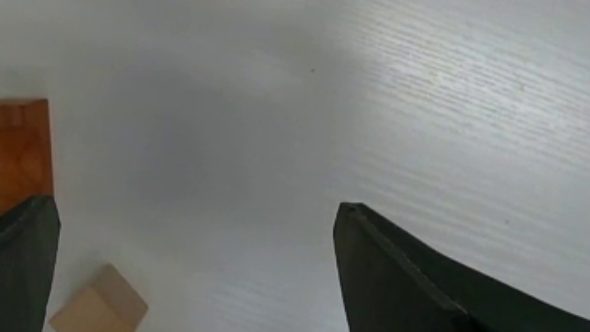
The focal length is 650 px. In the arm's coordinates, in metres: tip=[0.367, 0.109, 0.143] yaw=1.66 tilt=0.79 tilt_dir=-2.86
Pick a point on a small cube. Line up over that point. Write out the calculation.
Small cube: pixel (103, 314)
Spot straight below the gripper: (256, 141)
Error right in the picture ≈ -0.067 m
Error up in the picture ≈ -0.077 m
Picture right, in the arm's axes = (cos(yaw), sin(yaw)) = (cos(1.66), sin(1.66)) = (-0.089, 0.996)
Picture up, in the arm's axes = (-sin(yaw), cos(yaw)) = (-0.996, -0.089)
Move = error right · picture right + error up · picture up = -0.067 · (-0.089, 0.996) + (-0.077) · (-0.996, -0.089) = (0.083, -0.060) m
Goal = tip + move = (0.367, 0.109) + (0.083, -0.060) = (0.450, 0.049) m
Length of the move = √(0.083² + (-0.060)²) = 0.102 m
Lined up to begin with (within 0.02 m)? 0.102 ≥ 0.02, so no
